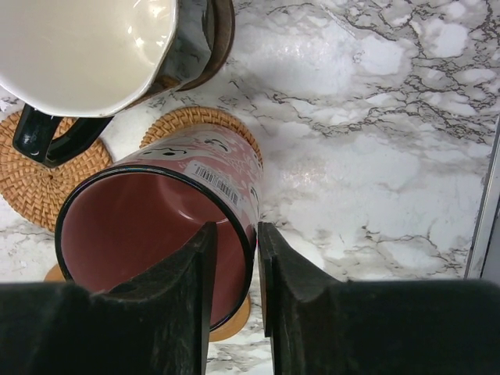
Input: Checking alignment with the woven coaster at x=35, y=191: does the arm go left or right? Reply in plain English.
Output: Confirmed: left.
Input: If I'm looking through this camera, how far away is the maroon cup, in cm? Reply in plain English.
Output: About 19 cm.
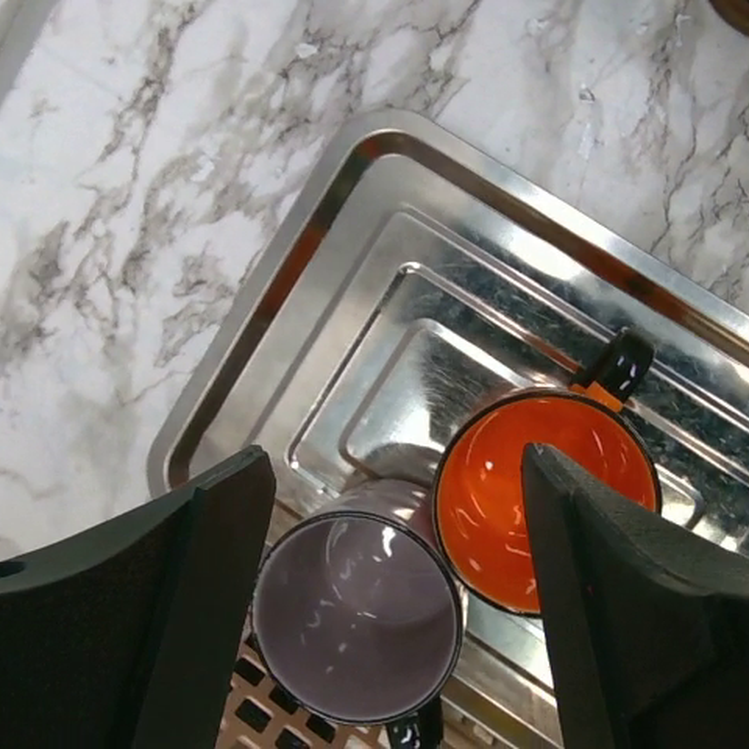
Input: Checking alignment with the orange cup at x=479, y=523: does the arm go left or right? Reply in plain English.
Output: Confirmed: right.
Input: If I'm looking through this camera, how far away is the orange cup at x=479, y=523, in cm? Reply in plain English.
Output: About 25 cm.
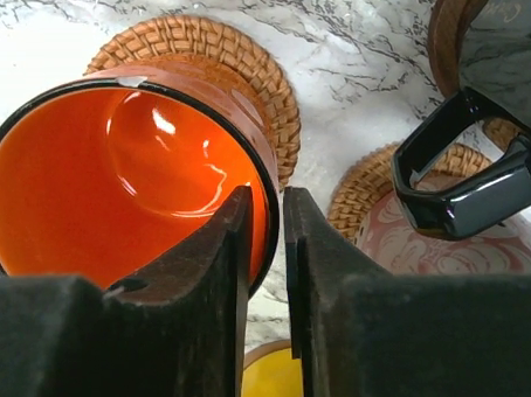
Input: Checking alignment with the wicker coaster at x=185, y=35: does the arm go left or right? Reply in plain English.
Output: Confirmed: left.
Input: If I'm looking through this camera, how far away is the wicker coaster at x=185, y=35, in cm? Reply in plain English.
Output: About 20 cm.
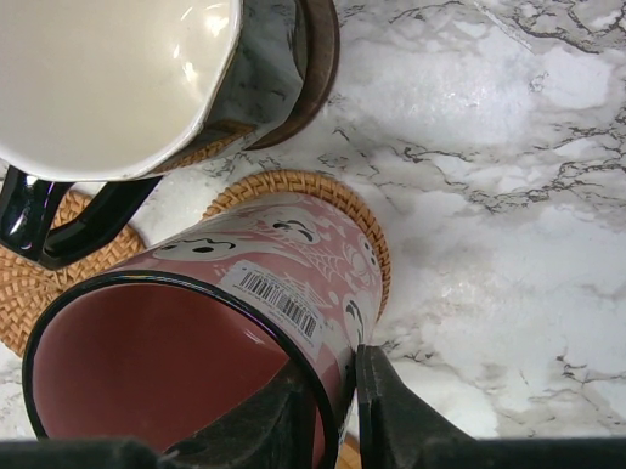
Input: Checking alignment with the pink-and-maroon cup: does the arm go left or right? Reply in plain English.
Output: Confirmed: left.
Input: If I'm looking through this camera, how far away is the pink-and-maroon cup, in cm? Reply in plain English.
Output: About 17 cm.
